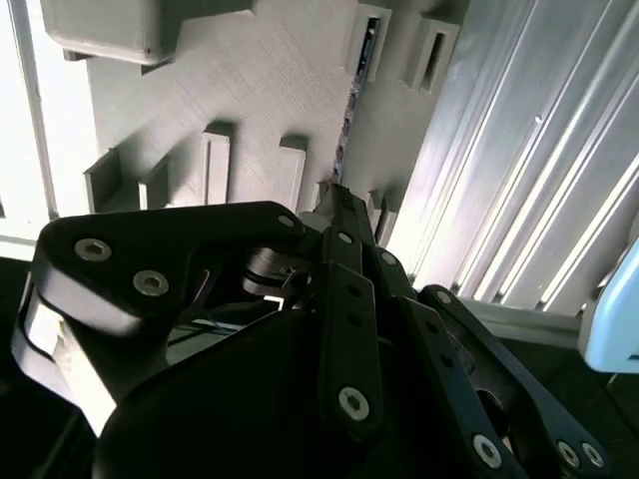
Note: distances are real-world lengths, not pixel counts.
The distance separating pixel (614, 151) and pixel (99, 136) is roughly 34.0 centimeters.
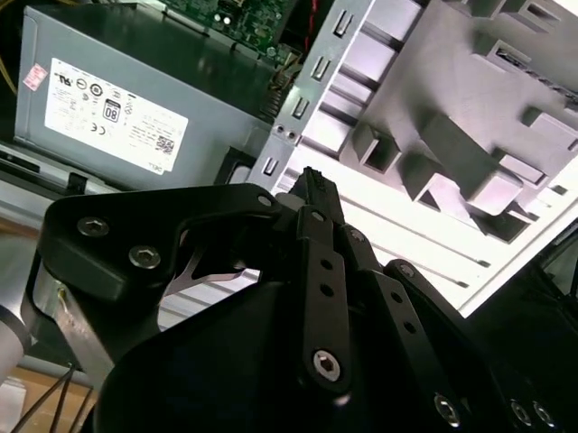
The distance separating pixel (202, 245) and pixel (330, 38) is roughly 11.9 centimeters.
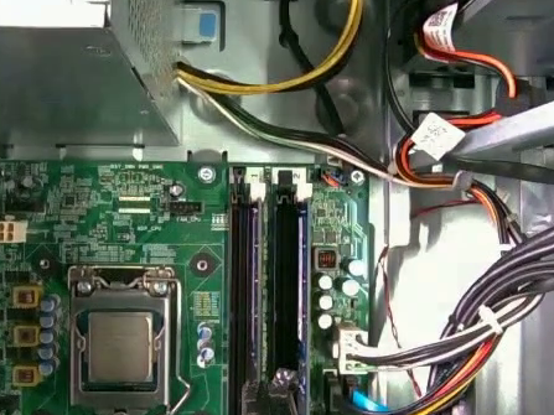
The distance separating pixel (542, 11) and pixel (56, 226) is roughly 21.8 centimeters.
